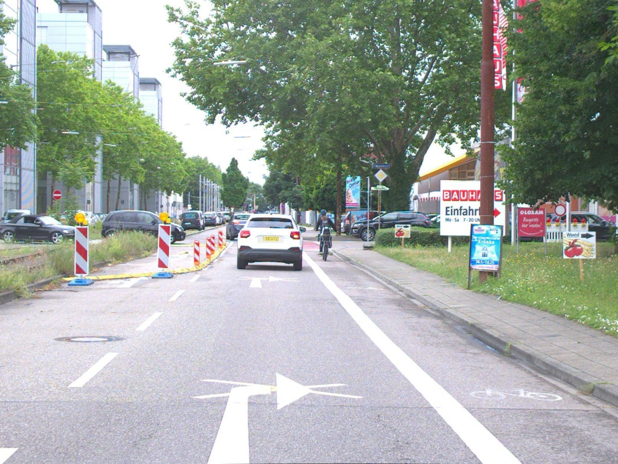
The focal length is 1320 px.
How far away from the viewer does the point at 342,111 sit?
230 ft

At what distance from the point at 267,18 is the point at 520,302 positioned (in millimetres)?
52260

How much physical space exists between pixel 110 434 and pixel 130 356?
5269 millimetres

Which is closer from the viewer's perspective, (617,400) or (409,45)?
(617,400)

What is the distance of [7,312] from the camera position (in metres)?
21.8

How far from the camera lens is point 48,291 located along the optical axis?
26528mm

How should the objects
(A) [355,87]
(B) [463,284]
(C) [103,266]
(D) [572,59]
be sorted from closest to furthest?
(B) [463,284], (C) [103,266], (D) [572,59], (A) [355,87]

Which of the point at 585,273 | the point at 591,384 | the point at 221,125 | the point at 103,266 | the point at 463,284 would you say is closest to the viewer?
the point at 591,384

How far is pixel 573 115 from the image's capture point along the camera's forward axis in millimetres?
40595

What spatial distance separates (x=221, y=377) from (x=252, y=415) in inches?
97.5

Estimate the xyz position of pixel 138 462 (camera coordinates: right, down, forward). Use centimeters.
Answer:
(-108, 144, 837)

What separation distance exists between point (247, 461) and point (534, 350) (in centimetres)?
782

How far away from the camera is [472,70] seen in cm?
7045

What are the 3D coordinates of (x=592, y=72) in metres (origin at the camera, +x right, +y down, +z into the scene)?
(8.99, -5.02, 41.87)

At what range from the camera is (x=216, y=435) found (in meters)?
9.43

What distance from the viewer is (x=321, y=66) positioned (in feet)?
229

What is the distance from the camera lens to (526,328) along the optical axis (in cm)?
1829

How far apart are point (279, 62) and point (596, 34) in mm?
31254

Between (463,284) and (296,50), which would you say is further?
(296,50)

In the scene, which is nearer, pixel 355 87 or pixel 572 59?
pixel 572 59

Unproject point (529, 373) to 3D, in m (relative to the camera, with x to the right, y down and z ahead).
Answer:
(2.34, 1.49, 14.03)

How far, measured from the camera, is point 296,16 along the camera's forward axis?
7417cm

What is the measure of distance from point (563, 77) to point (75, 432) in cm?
3290
